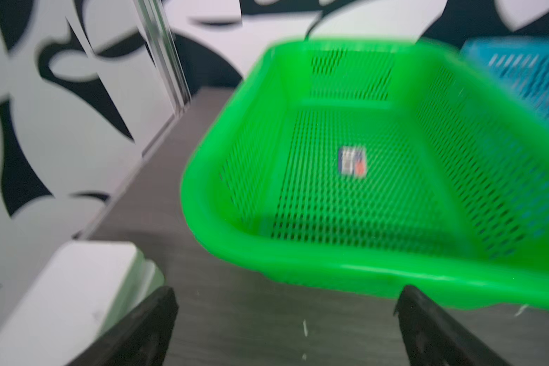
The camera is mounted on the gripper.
the small label sticker at 351,154 width (real) ... 3.6 cm
deeper of the green basket at 475,215 and the small label sticker at 351,154 ... the small label sticker
